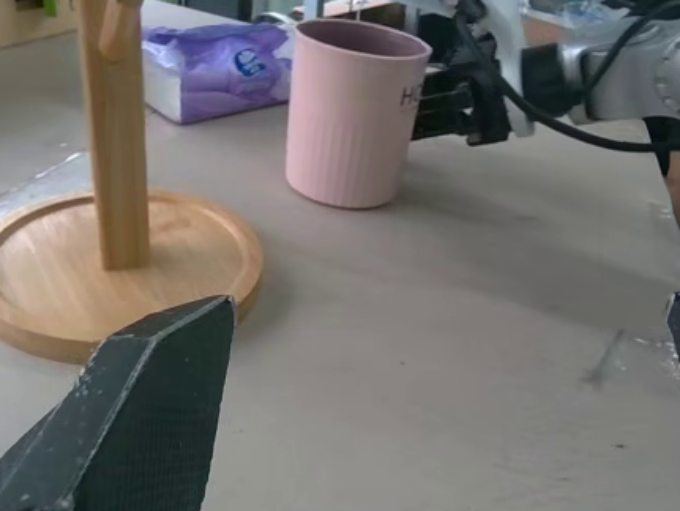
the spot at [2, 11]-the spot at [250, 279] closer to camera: the spot at [250, 279]
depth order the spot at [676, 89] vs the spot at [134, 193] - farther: the spot at [676, 89]
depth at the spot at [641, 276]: 368mm
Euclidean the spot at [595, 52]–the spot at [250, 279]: 241mm
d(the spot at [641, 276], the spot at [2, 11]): 531mm
